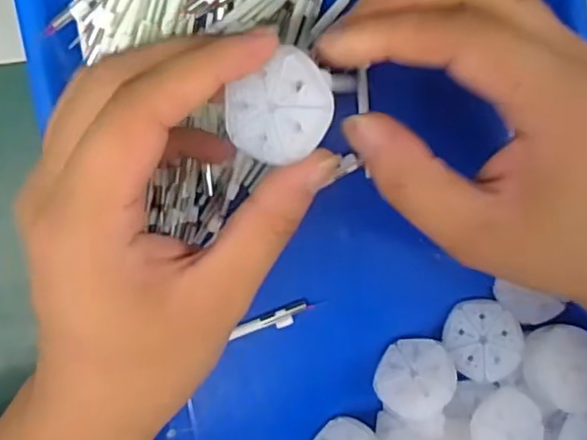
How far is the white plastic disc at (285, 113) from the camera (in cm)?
20.3
